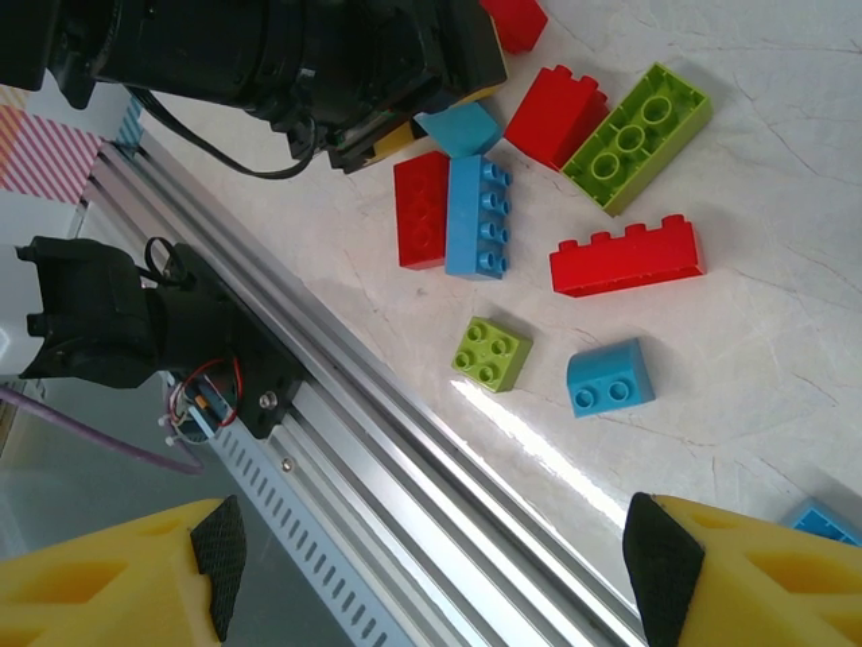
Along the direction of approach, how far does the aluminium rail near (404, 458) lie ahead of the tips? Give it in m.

approximately 0.195m

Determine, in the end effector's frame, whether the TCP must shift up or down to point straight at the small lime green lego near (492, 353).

down

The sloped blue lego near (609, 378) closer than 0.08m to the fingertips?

no

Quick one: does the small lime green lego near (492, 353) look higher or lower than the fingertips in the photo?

higher

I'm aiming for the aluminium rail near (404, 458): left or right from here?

left

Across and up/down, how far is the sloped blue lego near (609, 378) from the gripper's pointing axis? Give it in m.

right 0.081m, down 0.054m

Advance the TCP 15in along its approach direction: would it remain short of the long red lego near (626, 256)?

no

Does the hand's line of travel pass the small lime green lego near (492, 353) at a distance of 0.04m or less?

no

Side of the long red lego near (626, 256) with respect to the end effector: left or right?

right

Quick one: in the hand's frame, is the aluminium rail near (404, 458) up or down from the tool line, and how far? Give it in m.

down 0.151m

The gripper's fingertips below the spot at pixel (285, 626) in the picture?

no

